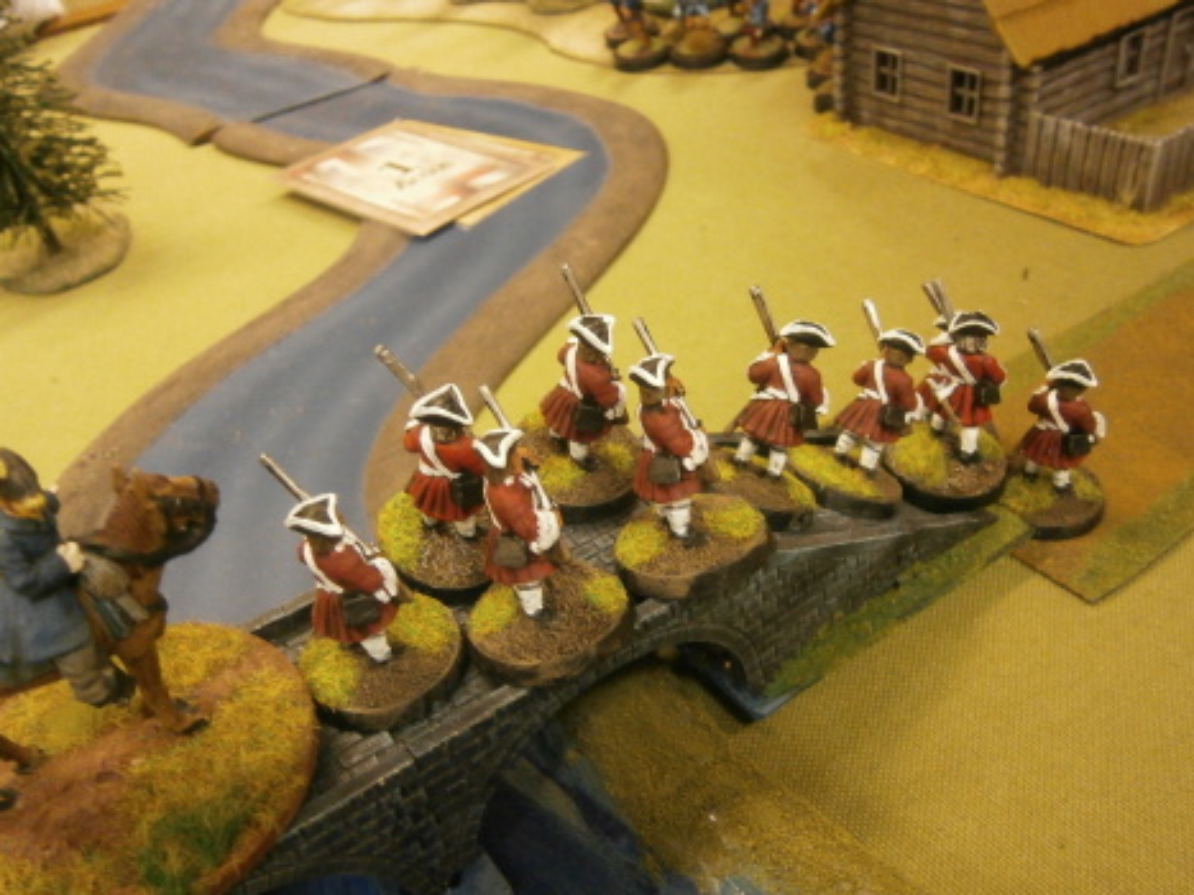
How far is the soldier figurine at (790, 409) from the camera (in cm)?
18.7
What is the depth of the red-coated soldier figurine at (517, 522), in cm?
15.3
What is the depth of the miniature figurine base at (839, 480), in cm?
21.6
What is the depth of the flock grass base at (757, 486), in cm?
19.1
